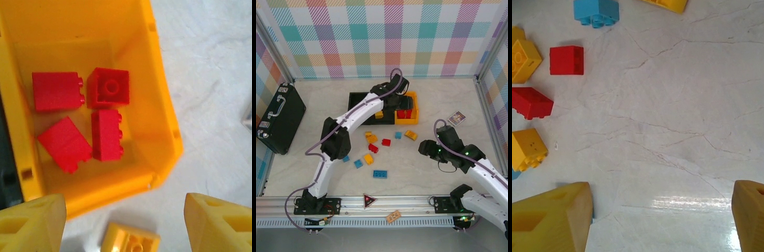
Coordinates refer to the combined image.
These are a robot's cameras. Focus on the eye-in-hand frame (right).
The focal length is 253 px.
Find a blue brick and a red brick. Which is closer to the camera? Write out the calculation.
Blue brick: pixel (596, 10), depth: about 23.1 cm
Red brick: pixel (566, 61), depth: about 27.5 cm
Compare the depths: 23.1 < 27.5
Closer to the camera: blue brick
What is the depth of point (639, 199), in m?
0.257
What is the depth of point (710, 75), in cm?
21.5
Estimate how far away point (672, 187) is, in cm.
23.8
